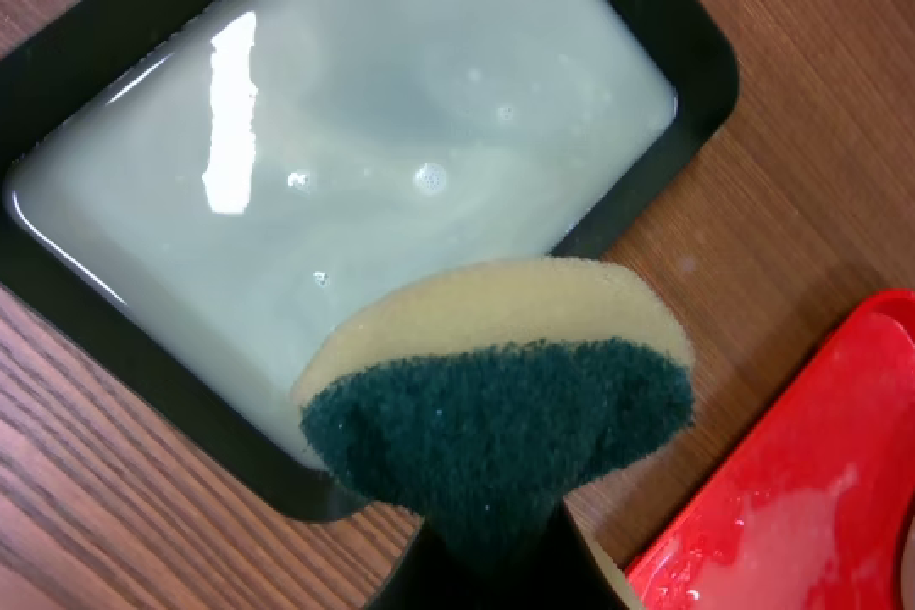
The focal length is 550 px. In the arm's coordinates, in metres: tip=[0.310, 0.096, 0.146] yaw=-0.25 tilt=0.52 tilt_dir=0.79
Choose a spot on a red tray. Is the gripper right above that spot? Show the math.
Red tray: pixel (783, 539)
Spot straight below the gripper: (400, 377)
Gap right in the image ≈ 0.216 m
Gap up in the image ≈ -0.099 m
Image right, in the arm's axes = (cos(yaw), sin(yaw)) = (cos(-0.25), sin(-0.25)) = (0.969, -0.247)
Image up, in the arm's axes = (-sin(yaw), cos(yaw)) = (0.247, 0.969)
Move = gap right × image right + gap up × image up = 0.216 × (0.969, -0.247) + (-0.099) × (0.247, 0.969) = (0.185, -0.149) m
Target = tip + move = (0.310, 0.096) + (0.185, -0.149) = (0.495, -0.053) m
Length of the move = √(0.185² + (-0.149)²) = 0.238 m
Lined up (within 0.02 m)? 0.238 ≥ 0.02, so no
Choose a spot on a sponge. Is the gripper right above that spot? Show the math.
Sponge: pixel (497, 387)
Spot straight below the gripper: (400, 377)
Gap right in the image ≈ -0.009 m (measured parallel to the ground, though from here the point appears right of the landing spot)
Gap up in the image ≈ 0.026 m
Image right, in the arm's axes = (cos(yaw), sin(yaw)) = (cos(-0.25), sin(-0.25)) = (0.969, -0.247)
Image up, in the arm's axes = (-sin(yaw), cos(yaw)) = (0.247, 0.969)
Move = gap right × image right + gap up × image up = -0.009 × (0.969, -0.247) + 0.026 × (0.247, 0.969) = (-0.002, 0.027) m
Target = tip + move = (0.310, 0.096) + (-0.002, 0.027) = (0.308, 0.123) m
Length of the move = √((-0.002)² + 0.027²) = 0.027 m
Lined up (within 0.02 m)? 0.027 ≥ 0.02, so no
